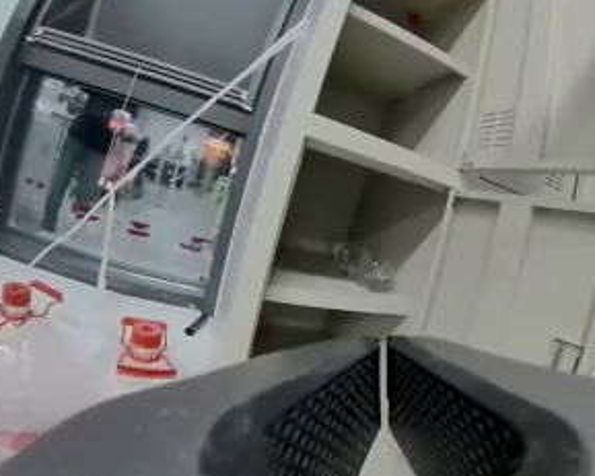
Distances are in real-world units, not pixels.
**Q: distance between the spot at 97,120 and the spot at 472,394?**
about 1243 mm

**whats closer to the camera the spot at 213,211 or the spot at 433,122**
the spot at 433,122

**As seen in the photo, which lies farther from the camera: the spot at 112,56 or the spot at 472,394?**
the spot at 112,56

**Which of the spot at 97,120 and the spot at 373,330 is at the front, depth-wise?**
the spot at 373,330

